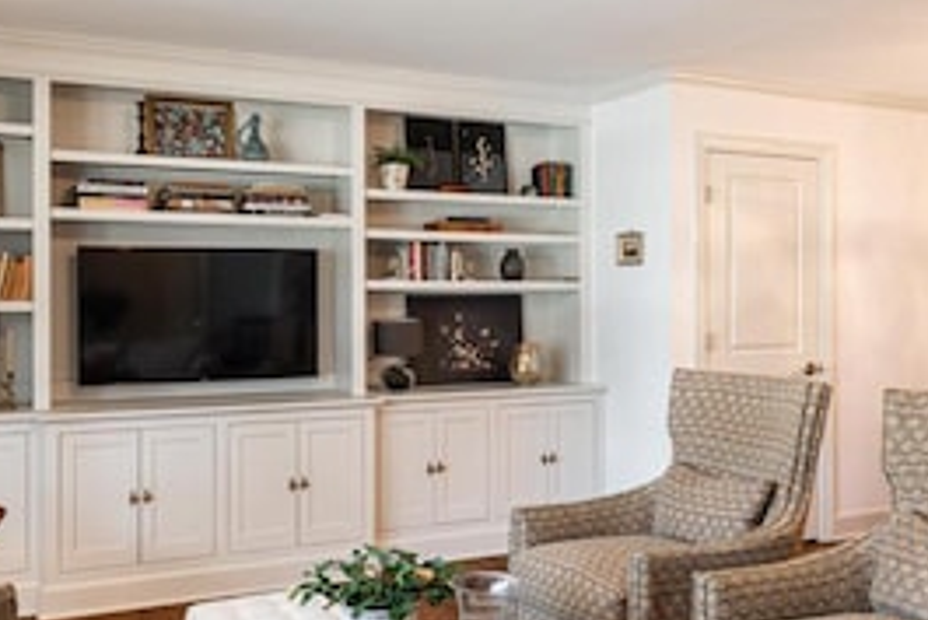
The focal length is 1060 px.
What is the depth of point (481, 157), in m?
5.383
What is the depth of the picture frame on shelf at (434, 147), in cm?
526.6
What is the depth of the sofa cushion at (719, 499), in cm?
332.4
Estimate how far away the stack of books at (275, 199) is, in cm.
479.7
